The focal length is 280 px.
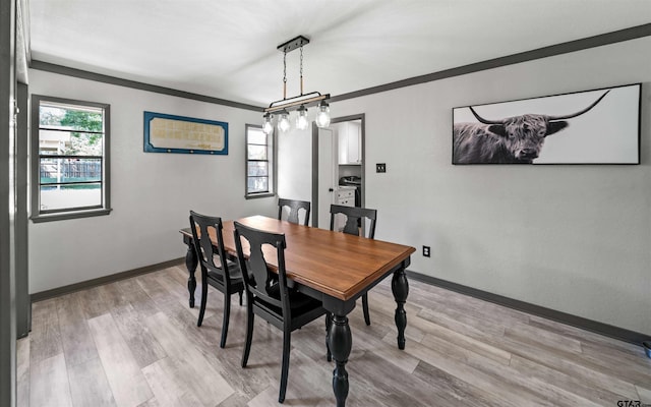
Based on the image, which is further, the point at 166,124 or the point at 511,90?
the point at 166,124

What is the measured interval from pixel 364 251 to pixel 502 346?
1319 millimetres

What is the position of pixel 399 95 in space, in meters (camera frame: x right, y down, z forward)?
(0.90, -1.32, 3.42)

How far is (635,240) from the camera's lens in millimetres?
2199

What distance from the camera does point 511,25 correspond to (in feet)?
7.04

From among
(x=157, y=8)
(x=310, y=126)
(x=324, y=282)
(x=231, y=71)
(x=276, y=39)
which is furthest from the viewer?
(x=310, y=126)

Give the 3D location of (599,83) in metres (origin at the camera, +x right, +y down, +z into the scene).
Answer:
(2.22, -0.97, 2.27)

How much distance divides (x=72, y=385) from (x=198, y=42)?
8.67 ft

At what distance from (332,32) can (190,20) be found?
1059 millimetres

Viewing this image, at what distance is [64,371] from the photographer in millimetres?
1867

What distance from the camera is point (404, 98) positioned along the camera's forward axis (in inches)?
133

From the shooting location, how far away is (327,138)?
15.1 feet

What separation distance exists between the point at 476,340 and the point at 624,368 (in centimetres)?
90

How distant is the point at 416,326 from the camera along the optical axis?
95.6 inches

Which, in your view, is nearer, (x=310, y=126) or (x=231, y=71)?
(x=231, y=71)

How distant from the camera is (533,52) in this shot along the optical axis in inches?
99.6

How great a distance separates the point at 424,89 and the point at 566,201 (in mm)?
1789

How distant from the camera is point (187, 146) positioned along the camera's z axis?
12.8 ft

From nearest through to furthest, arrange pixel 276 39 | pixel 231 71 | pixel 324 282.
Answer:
pixel 324 282
pixel 276 39
pixel 231 71

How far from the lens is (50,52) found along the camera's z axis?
8.45ft

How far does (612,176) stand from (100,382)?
401 cm

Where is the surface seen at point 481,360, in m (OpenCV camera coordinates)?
(1.11, 1.12, 1.99)

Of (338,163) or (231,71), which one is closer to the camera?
(231,71)
